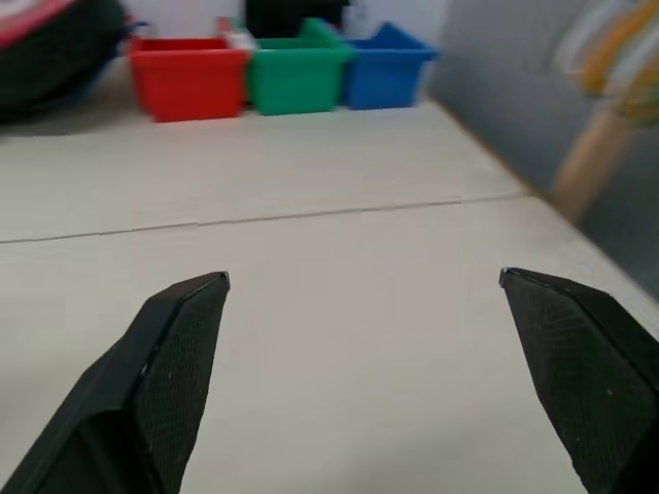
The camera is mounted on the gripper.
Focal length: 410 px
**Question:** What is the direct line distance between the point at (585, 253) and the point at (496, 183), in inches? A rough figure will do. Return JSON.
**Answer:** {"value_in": 5}

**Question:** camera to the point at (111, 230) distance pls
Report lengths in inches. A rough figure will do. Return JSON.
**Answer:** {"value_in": 12}

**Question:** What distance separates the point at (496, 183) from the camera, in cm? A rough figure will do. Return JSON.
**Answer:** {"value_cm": 44}

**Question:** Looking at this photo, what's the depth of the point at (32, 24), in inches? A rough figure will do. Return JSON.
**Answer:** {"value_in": 13}

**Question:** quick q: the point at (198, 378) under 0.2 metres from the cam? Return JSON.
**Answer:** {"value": true}

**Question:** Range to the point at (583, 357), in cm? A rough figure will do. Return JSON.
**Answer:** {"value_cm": 7}

